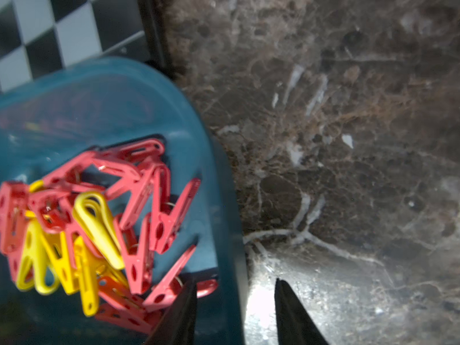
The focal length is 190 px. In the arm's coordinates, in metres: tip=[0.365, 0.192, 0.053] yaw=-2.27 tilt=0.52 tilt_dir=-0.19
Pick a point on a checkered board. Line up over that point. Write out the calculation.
Checkered board: at (40, 36)
Where the gripper would land: (251, 255)
Gap right in the image ≈ -0.142 m
Gap up in the image ≈ 0.139 m
Image right, in the arm's axes = (cos(yaw), sin(yaw)) = (cos(-2.27), sin(-2.27)) = (-0.644, -0.765)
Image up, in the arm's axes = (-sin(yaw), cos(yaw)) = (0.765, -0.644)
Move = gap right × image right + gap up × image up = -0.142 × (-0.644, -0.765) + 0.139 × (0.765, -0.644) = (0.198, 0.019) m
Target = tip + move = (0.365, 0.192) + (0.198, 0.019) = (0.563, 0.211) m
Length of the move = √(0.198² + 0.019²) = 0.199 m
Already lined up (within 0.02 m)? 0.199 ≥ 0.02, so no
